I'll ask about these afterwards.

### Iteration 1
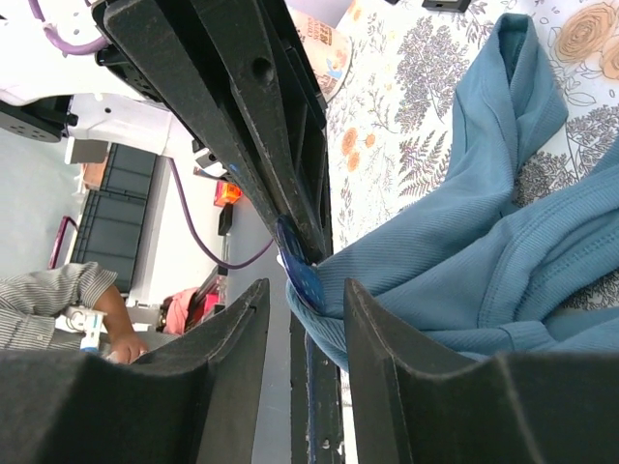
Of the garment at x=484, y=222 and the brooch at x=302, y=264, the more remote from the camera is the garment.

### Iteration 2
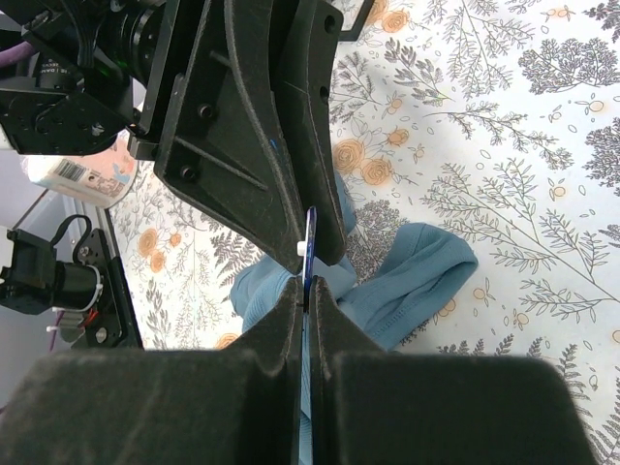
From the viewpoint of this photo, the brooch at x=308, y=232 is 15.0 centimeters away.

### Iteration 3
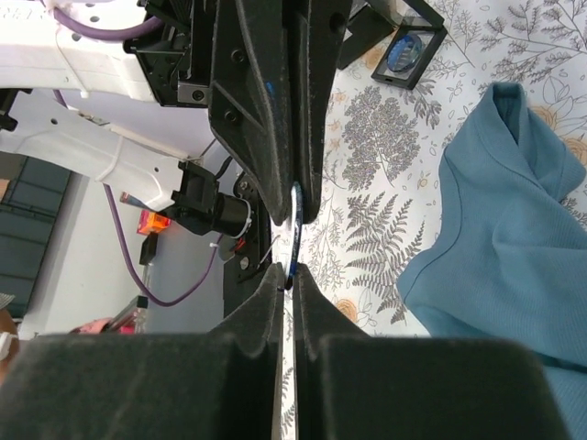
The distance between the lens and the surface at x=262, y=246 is 54.1 centimeters.
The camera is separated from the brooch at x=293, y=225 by 13.1 centimeters.
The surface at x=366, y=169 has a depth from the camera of 41.2 centimeters.
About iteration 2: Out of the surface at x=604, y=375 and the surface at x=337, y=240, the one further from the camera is the surface at x=604, y=375.
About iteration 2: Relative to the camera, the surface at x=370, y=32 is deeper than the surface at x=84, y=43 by 21.9 centimeters.

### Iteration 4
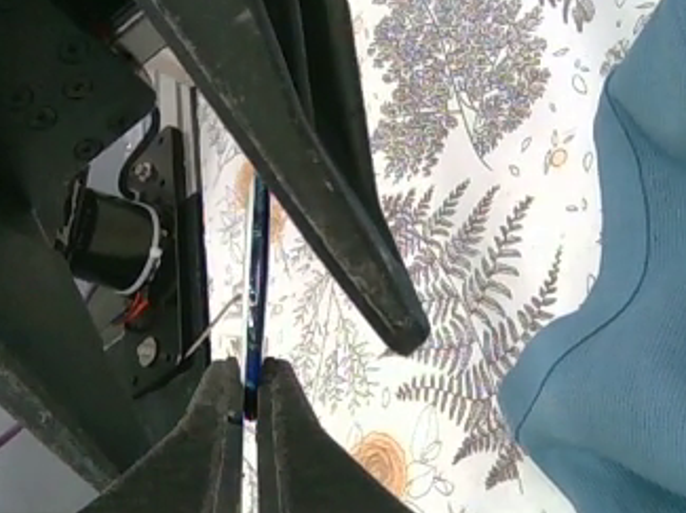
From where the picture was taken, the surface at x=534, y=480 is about 31.4 centimeters away.
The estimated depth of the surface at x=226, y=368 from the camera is 13.6 centimeters.

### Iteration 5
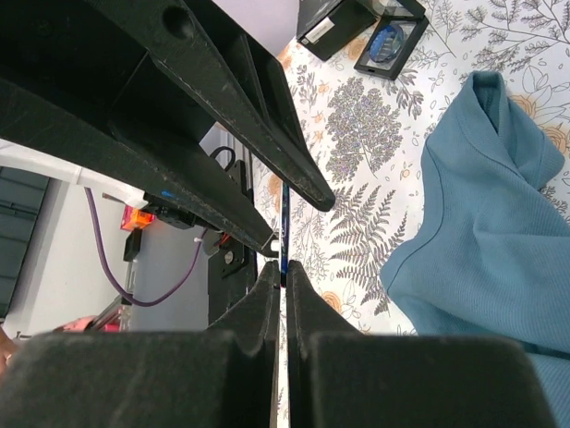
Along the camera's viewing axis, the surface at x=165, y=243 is 81.4 centimeters out.
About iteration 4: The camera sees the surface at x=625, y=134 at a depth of 31.6 centimeters.
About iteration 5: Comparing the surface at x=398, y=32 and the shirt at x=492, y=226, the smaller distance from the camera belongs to the shirt at x=492, y=226.
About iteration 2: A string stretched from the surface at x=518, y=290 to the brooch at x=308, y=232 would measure 20.6 centimeters.
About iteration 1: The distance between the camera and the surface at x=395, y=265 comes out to 19.3 centimeters.
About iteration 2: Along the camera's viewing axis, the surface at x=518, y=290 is 27.9 centimeters out.
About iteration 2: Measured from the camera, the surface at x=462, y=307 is 29.5 centimeters away.
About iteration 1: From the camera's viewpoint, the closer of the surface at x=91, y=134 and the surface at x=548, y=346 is the surface at x=548, y=346.
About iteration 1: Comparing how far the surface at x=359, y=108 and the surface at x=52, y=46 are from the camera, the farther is the surface at x=359, y=108.
